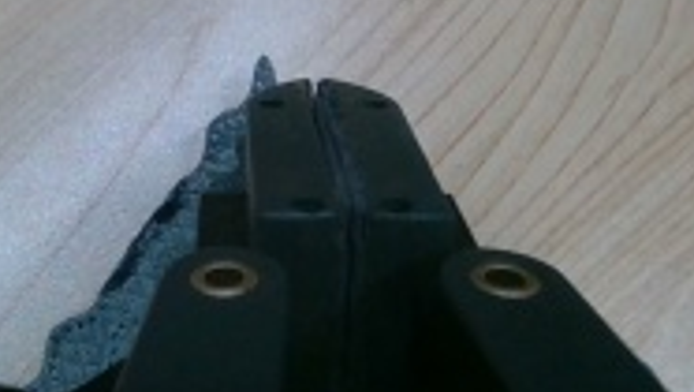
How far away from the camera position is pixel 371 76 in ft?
0.506

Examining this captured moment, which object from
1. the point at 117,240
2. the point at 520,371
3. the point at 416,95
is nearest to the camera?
the point at 520,371

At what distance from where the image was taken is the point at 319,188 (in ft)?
0.291

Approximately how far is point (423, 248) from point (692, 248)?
0.086 m

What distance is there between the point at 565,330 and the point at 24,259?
0.300 feet

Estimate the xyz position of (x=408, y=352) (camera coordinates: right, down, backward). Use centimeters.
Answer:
(0.6, 1.6, -8.7)

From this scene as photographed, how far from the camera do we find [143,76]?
14.5 cm

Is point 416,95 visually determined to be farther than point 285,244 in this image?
Yes

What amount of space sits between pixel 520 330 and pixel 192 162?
0.082 metres

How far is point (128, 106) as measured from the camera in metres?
0.142

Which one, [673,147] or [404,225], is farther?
[673,147]

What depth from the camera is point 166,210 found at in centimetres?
13.6

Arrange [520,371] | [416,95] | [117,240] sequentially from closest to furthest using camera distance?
[520,371] → [117,240] → [416,95]

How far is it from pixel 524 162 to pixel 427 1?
3.7cm

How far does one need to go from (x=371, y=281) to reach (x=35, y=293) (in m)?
0.068

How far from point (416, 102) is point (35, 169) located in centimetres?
7.0

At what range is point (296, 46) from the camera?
15.3 cm

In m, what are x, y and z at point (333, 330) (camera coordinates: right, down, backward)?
(-0.002, 0.014, -0.086)

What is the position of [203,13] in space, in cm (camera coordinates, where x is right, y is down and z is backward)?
(-2.8, -3.5, -15.2)

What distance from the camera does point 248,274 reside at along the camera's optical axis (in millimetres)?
77

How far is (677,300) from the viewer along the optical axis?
150 millimetres

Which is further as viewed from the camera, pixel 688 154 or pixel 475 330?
pixel 688 154

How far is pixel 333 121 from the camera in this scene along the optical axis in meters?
0.110
